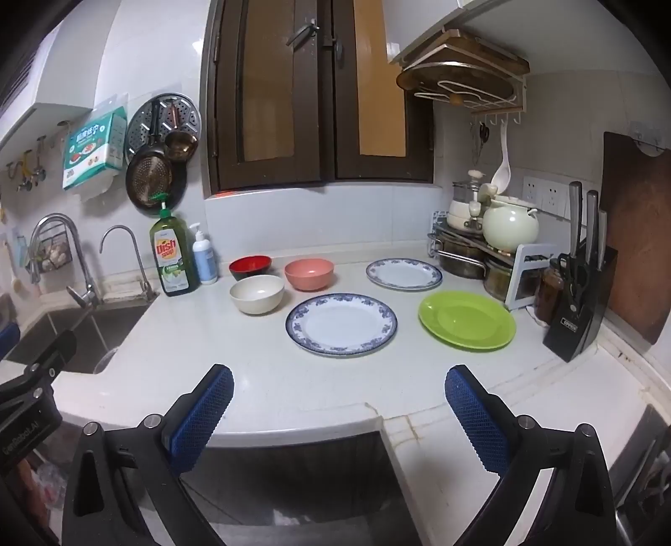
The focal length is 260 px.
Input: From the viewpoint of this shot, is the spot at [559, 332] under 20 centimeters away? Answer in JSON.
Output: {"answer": false}
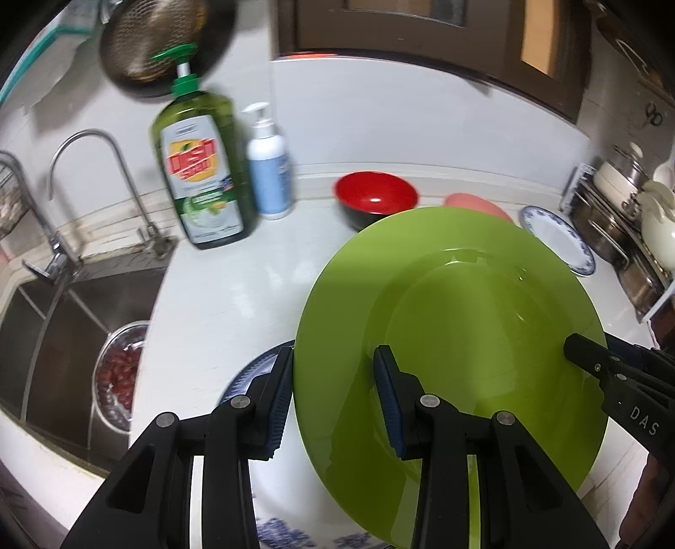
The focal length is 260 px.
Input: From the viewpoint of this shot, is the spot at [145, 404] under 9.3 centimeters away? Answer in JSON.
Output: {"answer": false}
